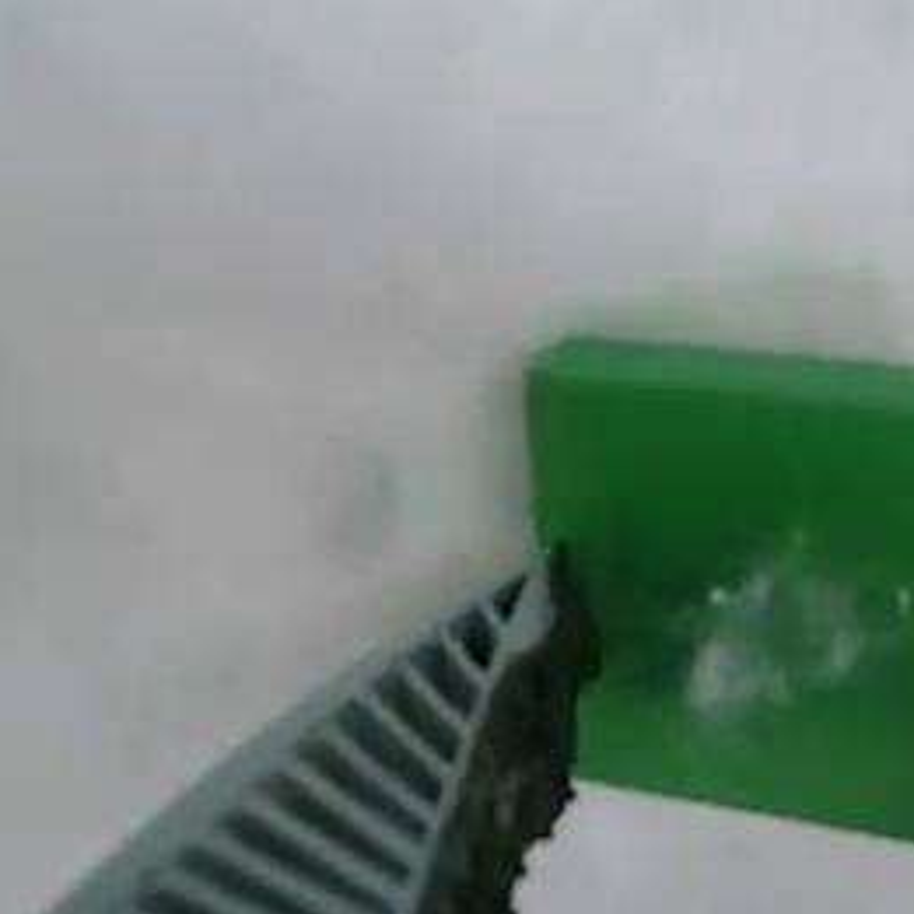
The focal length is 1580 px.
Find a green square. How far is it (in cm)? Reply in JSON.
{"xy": [775, 593], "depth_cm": 11.6}
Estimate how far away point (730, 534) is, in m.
0.115
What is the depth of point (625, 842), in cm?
13.2
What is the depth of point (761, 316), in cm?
11.9
